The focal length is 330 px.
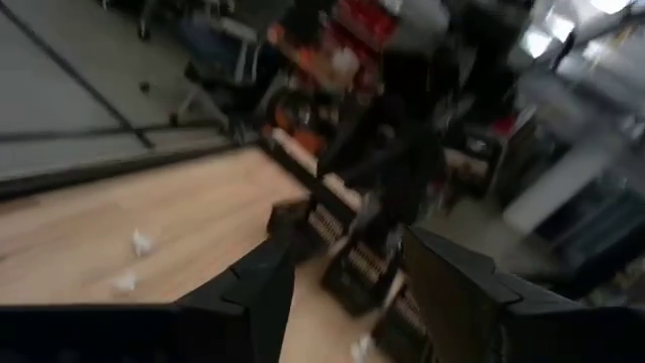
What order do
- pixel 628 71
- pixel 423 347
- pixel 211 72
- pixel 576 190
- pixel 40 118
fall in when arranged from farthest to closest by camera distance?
pixel 576 190 → pixel 628 71 → pixel 211 72 → pixel 40 118 → pixel 423 347

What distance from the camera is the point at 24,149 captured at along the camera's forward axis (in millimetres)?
1384

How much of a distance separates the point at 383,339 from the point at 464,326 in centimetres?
48.7

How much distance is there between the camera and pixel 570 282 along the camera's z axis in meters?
0.63

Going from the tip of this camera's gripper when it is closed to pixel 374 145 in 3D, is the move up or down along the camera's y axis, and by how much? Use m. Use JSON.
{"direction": "up", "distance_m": 0.053}

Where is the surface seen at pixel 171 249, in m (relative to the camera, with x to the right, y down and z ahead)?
(-0.200, 0.085, 0.426)

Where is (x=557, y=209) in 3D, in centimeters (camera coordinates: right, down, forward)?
(285.5, 30.1, 396.6)

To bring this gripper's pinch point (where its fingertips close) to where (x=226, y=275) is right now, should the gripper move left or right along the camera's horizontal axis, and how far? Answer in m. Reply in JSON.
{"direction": "left", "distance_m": 0.031}

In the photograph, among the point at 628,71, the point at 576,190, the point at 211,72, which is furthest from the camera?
the point at 576,190

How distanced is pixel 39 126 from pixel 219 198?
1.53 meters

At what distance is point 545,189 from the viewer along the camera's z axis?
156.29 inches

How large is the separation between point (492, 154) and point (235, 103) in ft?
7.43

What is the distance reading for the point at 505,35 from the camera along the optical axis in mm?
269

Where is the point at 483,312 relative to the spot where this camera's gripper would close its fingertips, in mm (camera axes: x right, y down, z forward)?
(22, 6, -45)

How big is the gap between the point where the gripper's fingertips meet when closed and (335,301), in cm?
45.8

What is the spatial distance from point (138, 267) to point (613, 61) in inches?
184.91

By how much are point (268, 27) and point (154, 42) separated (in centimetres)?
145.1

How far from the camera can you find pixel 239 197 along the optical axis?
598 millimetres

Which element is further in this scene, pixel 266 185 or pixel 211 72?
pixel 211 72

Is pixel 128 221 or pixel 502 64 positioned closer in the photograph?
pixel 502 64

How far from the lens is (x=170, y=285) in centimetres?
38.6

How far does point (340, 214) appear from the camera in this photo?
0.70 m

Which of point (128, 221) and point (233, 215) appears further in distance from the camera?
point (233, 215)

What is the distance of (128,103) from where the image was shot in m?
2.01

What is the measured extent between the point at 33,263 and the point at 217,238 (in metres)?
0.21

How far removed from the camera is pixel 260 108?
235.7 centimetres

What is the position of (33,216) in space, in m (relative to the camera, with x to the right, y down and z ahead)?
(-0.317, 0.034, 0.352)
